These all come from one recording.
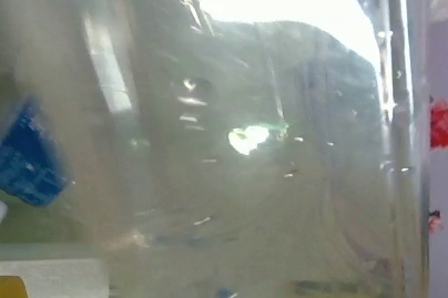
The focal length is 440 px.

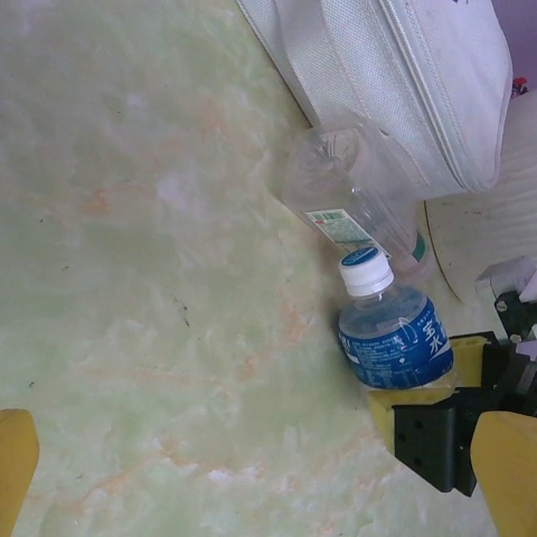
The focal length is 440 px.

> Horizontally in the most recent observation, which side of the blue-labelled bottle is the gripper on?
left
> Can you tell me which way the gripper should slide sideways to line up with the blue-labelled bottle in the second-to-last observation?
left
